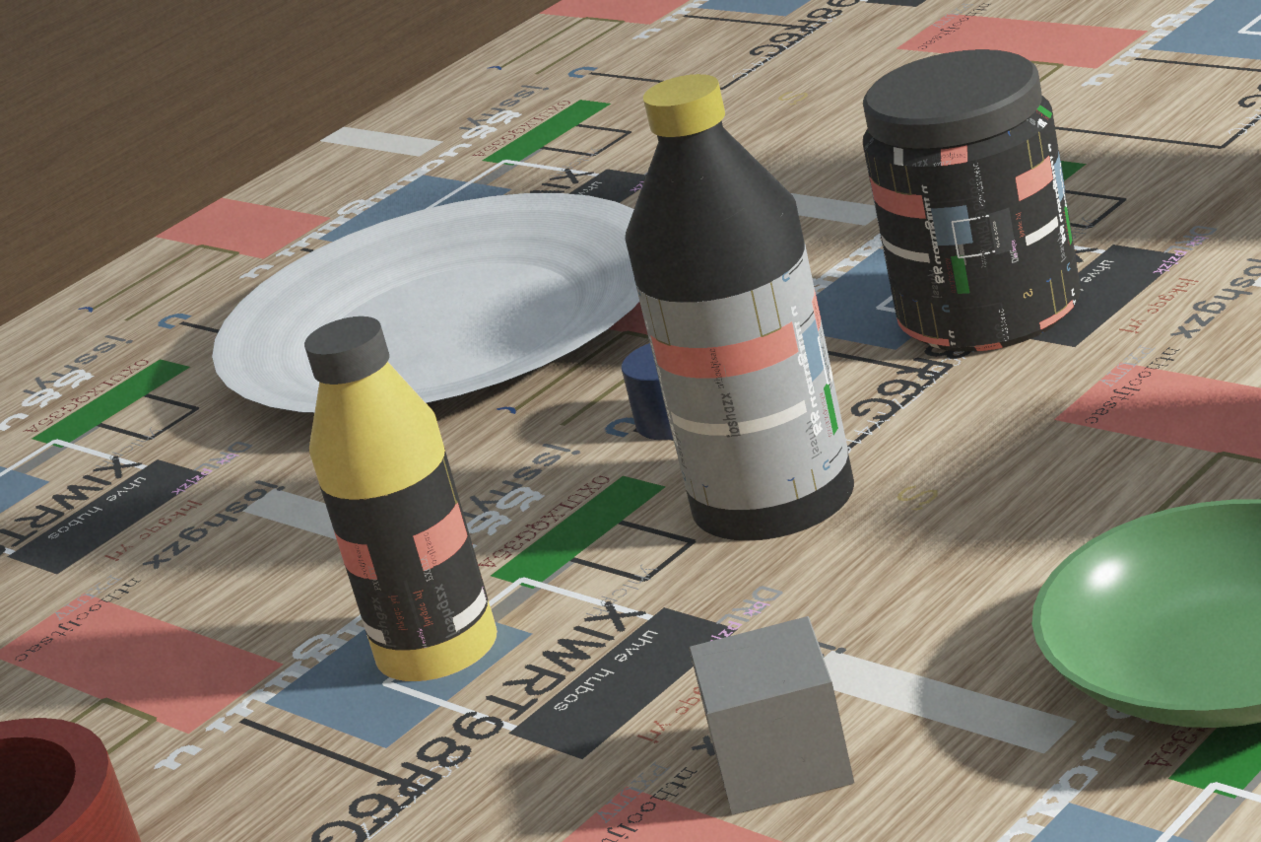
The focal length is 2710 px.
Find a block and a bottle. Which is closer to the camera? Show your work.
Block: at (771, 715), depth ≈ 93.1 cm
Bottle: at (394, 509), depth ≈ 103.3 cm
Compare the depths: 93.1 < 103.3
Closer: block
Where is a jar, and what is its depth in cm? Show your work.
Pixel: (970, 200)
Edge pixels: (943, 53), (1000, 347)
Span in pixels = √((1000 - 943)² + (347 - 53)²) = 299 px
Real span ≈ 13.4 cm
Distance from the camera = focal length × real span / span in pixels = 2710 × 13.4 / 299 = 121.5 cm
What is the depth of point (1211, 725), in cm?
90.4
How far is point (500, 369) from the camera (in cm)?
128.2
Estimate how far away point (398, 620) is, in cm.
105.7
